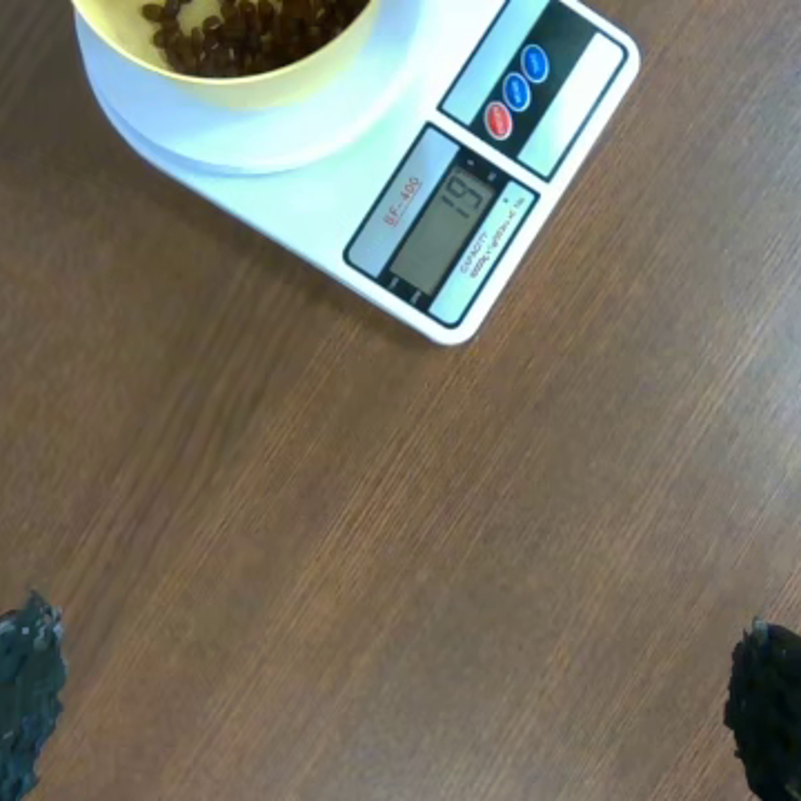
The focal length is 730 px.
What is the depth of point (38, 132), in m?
0.32
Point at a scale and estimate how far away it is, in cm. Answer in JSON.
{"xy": [399, 176], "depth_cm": 29.4}
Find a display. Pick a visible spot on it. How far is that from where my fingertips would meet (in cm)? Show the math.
Where the fingertips would meet: at (401, 658), depth ≈ 9.5 cm
Display: at (459, 208), depth ≈ 29.5 cm
Forward = object depth − fingertip depth = 29.5 − 9.5 = 20.0 cm
Right of the fingertips ≈ 2.2 cm
Down from the fingertips ≈ -11.3 cm
Total distance = √(forward² + right² + down²) = √(20.0² + 2.2² + (-11.3)²) = 23.1 cm
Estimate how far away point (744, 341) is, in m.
0.31
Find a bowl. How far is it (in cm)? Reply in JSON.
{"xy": [281, 87], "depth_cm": 25.0}
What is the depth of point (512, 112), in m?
0.30
